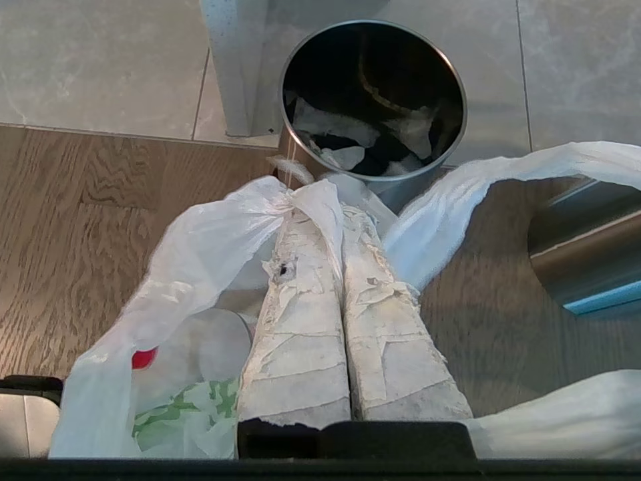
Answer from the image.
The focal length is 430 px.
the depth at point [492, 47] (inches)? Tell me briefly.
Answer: Point [492, 47] sits about 35.6 inches away.
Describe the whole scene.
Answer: Two gripper fingers wrapped in worn white tape reach down over a floor, with a translucent white plastic bag bunched around them. An open round metal bin with some rubbish inside stands just beyond the fingertips, and another shiny metal object is at the right edge. The floor is brown wood in the foreground and grey tile at the back.
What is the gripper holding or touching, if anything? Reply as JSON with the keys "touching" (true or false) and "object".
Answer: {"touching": true, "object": "white plastic bag"}
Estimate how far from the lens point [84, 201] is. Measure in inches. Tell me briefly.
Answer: That's 27.9 inches.
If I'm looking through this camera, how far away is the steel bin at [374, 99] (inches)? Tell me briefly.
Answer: Around 22.8 inches.
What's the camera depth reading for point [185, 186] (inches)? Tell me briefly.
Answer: Estimated at 29.0 inches.
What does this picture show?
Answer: A gripper with tape-wrapped fingers has a white plastic bag at its tips, next to an open metal bin on a wood and tile floor.
